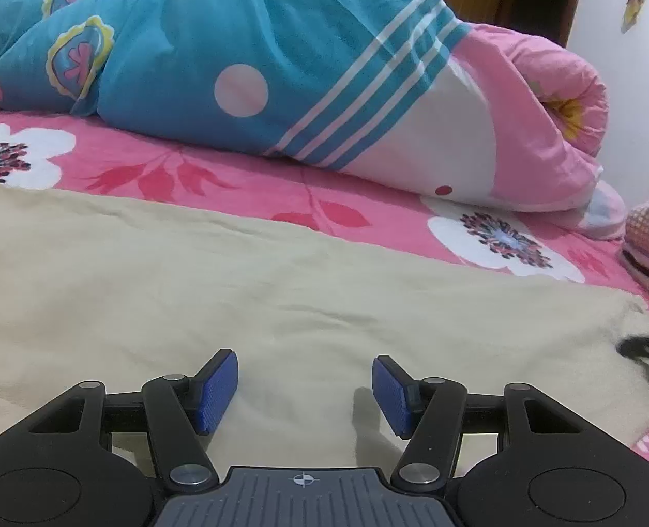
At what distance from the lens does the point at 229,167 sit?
1.306 feet

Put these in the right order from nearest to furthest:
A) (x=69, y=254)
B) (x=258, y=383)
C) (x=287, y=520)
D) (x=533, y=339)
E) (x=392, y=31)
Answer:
1. (x=287, y=520)
2. (x=258, y=383)
3. (x=69, y=254)
4. (x=533, y=339)
5. (x=392, y=31)

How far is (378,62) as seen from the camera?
364 millimetres

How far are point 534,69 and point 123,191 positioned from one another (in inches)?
25.88

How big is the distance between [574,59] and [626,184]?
129.0 centimetres

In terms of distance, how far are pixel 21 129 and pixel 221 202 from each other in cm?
30.3

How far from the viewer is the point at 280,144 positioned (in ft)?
1.365

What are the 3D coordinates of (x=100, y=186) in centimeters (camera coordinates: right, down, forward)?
(-19.6, -6.9, 29.4)

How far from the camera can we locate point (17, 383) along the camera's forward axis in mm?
108

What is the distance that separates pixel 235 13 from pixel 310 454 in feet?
1.356

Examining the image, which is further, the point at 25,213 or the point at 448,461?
the point at 25,213

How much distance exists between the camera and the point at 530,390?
3.51 inches

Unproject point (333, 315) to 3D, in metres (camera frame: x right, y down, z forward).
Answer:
(0.005, 0.029, 0.213)

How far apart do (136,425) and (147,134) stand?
16.62 inches

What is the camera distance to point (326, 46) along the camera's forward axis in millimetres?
355

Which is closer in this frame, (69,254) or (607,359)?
(69,254)

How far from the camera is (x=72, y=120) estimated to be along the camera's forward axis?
40.3 cm

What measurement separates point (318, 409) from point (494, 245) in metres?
0.361

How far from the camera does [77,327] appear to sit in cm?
14.5

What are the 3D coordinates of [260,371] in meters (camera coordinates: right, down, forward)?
(-0.028, 0.048, 0.164)

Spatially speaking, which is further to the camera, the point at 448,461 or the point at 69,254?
the point at 69,254

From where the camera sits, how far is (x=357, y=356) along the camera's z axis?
0.189 metres

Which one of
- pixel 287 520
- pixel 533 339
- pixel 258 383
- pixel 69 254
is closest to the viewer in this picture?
pixel 287 520
